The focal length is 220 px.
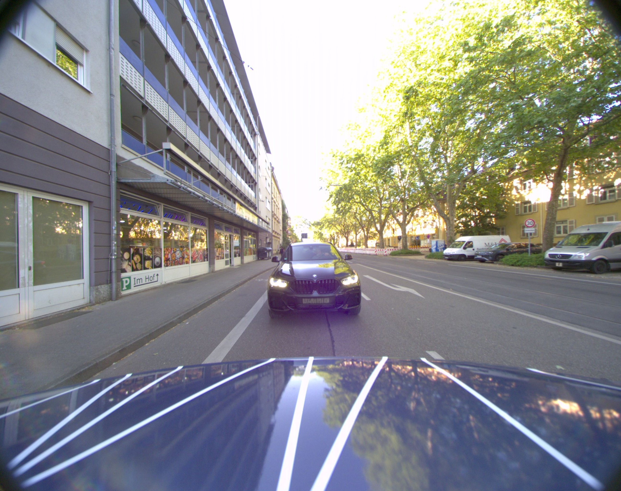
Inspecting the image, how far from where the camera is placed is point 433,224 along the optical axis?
4600cm

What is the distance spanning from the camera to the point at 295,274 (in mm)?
4611

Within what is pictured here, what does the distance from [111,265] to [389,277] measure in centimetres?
1065

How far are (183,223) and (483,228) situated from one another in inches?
1374

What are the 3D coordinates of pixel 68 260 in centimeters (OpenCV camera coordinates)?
(-533, 28, 477)

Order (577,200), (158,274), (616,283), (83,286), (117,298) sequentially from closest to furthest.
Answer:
(83,286)
(117,298)
(158,274)
(616,283)
(577,200)

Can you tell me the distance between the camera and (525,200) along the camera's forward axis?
89.4 feet

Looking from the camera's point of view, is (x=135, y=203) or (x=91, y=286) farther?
(x=135, y=203)

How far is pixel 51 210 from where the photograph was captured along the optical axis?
4.47 meters

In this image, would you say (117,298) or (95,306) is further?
(117,298)

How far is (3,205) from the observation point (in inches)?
148

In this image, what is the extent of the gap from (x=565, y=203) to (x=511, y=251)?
14.0 metres

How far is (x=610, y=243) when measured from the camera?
1060 centimetres

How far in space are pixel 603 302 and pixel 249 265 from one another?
17.9 m

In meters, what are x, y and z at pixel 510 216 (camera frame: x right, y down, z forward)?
(26.66, -4.25, 29.24)

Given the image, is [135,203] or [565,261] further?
[565,261]

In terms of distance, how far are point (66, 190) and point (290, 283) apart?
17.0 feet

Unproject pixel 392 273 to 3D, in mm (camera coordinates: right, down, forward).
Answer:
(4563, 1462, 12275)

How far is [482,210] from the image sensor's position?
97.7ft

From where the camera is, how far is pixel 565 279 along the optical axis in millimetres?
9902

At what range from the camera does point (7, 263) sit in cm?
382

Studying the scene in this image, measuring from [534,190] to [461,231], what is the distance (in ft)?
27.9

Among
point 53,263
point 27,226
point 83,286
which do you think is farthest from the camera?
point 83,286
